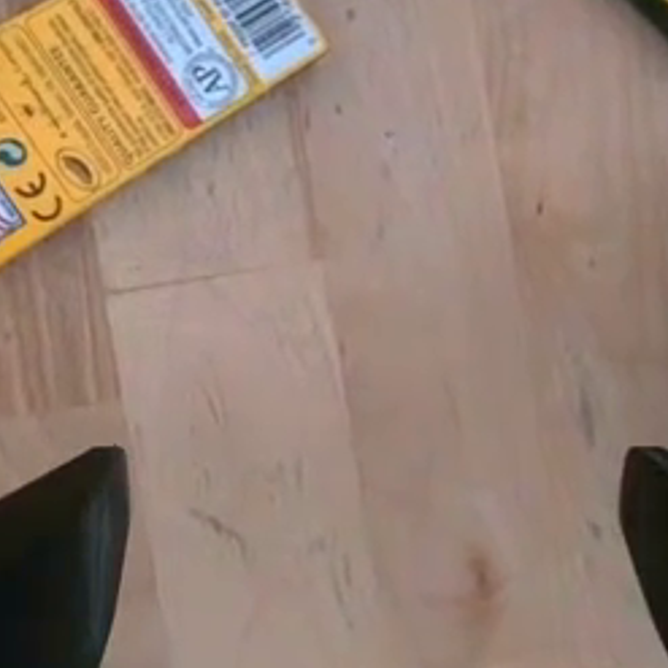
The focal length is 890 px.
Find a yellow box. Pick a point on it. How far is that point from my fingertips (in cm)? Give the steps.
Where the fingertips would meet: pixel (382, 480), depth ≈ 10.9 cm
Yellow box: pixel (58, 98), depth ≈ 16.6 cm
Forward = object depth - fingertip depth = 16.6 - 10.9 = 5.7 cm
Right of the fingertips ≈ -5.6 cm
Down from the fingertips ≈ -6.2 cm
Total distance = √(forward² + right² + down²) = √(5.7² + (-5.6)² + (-6.2)²) = 10.1 cm
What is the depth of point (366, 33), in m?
0.197
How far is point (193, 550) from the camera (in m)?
0.184
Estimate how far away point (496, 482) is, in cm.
20.8
